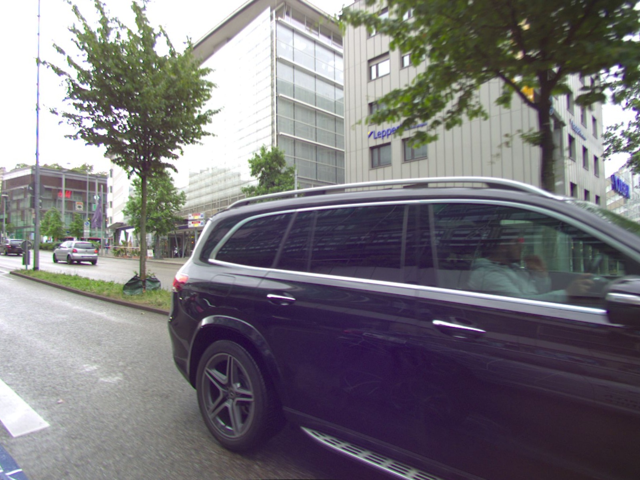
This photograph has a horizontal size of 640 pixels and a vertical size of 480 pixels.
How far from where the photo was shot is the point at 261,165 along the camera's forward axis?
78.5 feet

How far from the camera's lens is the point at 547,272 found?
299cm

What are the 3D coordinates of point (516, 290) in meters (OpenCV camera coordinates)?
(1.33, 0.33, 2.80)

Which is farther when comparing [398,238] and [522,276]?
[522,276]

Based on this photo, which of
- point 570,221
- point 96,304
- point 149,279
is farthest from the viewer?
point 149,279

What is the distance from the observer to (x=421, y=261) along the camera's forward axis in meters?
2.14

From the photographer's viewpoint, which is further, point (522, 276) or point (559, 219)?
point (522, 276)

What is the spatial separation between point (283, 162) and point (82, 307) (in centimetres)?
1734

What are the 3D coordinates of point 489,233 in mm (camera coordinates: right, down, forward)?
(1190, -44, 2889)

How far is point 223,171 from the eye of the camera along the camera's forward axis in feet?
135

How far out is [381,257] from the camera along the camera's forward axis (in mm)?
2391

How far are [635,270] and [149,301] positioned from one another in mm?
8720

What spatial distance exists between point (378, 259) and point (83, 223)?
193ft

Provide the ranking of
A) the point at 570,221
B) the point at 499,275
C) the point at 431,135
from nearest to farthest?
1. the point at 570,221
2. the point at 499,275
3. the point at 431,135

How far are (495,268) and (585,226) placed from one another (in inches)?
46.6

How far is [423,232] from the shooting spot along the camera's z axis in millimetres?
2324

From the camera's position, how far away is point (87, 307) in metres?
8.68

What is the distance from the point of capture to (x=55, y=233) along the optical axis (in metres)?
56.7

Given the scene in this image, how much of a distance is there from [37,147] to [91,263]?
10.3 m

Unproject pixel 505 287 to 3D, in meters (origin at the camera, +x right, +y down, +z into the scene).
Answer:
(1.22, 0.30, 2.71)

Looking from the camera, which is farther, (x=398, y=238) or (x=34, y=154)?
(x=34, y=154)

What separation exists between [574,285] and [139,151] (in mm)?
9925

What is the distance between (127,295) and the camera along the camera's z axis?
9542 millimetres
